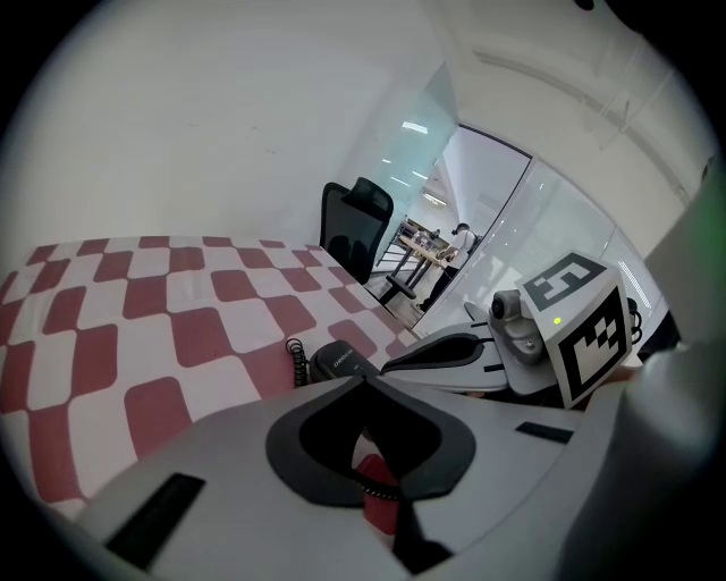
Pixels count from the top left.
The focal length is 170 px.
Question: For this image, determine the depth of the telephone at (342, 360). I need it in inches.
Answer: 6.7 in

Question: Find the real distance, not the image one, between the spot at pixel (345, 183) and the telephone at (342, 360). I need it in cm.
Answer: 127.3 cm

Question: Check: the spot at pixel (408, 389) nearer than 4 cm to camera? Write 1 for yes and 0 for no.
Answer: 0

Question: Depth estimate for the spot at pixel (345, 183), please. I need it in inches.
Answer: 43.7 in

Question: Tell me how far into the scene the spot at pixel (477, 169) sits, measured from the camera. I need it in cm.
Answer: 191.4 cm

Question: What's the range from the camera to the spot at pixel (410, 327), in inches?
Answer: 82.6 in

